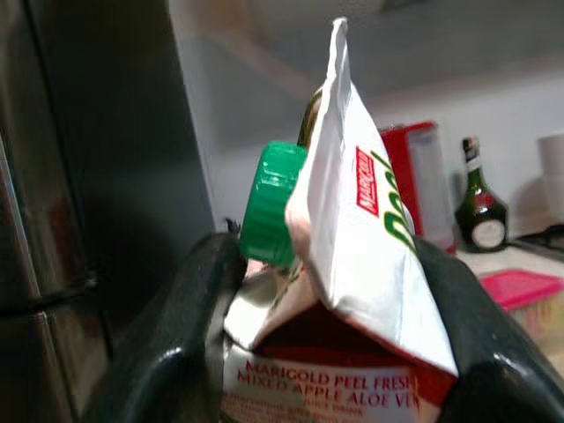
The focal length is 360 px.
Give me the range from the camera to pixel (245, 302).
7.6 cm
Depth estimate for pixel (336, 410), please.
6.2 cm
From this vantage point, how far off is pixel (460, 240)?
75.0 cm
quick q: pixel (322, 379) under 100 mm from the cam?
Yep
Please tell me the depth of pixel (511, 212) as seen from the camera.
82.2 cm
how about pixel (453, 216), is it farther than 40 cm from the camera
Yep
